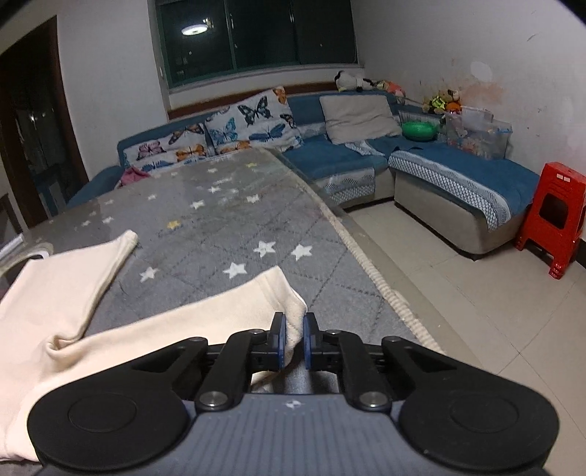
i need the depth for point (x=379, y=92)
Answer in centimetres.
roughly 195.9 cm
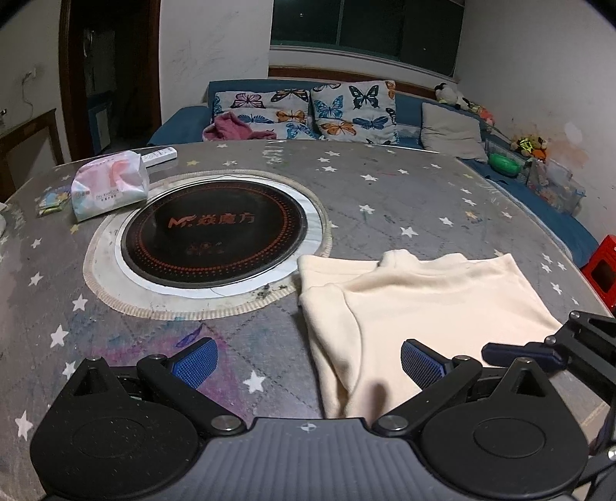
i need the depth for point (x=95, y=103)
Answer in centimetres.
roughly 196.7 cm
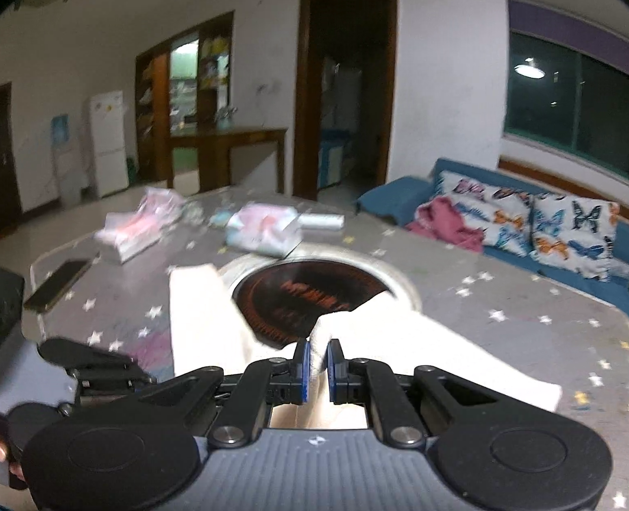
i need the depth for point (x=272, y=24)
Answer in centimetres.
roughly 212.7 cm
